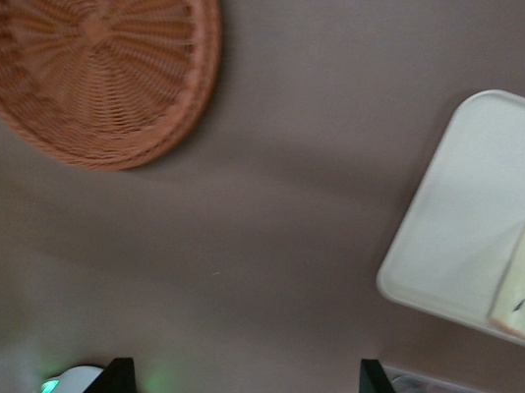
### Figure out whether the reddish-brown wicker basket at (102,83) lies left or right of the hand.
left

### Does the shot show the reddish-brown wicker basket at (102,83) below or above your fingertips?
above

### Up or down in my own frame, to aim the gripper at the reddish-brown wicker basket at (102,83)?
up

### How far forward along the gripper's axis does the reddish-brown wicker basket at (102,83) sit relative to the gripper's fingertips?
around 31.0 centimeters

